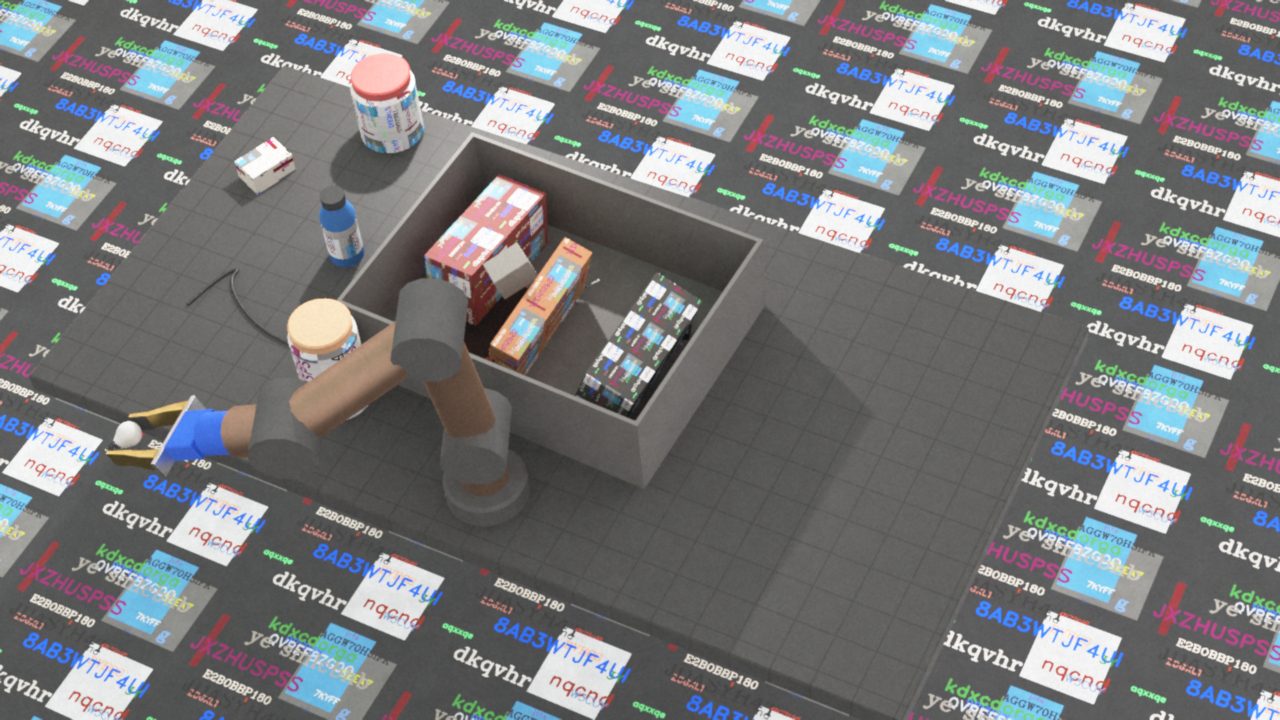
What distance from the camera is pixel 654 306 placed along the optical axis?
2.506 meters

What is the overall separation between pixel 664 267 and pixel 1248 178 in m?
1.394

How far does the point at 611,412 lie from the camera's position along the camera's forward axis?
7.904 ft

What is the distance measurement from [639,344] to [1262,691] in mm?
1153

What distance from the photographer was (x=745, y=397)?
256.0 cm

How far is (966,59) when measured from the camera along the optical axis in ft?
12.691

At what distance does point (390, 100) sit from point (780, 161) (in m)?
1.124

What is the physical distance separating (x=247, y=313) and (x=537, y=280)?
38.4cm

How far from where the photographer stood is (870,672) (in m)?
2.324

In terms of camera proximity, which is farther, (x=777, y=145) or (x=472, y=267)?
(x=777, y=145)

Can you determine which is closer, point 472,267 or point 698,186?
point 472,267

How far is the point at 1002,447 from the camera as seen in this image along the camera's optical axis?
8.178ft

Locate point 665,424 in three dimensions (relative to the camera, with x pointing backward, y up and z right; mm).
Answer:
(-2476, -73, 29)

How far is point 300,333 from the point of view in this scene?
2.480 m

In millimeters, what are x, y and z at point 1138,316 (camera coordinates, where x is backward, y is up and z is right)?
(-3488, 69, 792)

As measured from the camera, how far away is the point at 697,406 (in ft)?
8.375

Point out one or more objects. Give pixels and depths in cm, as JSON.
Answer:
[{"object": "jar", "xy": [386, 103], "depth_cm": 276.8}, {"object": "box", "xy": [265, 165], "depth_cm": 279.9}]

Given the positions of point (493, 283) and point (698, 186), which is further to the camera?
point (698, 186)
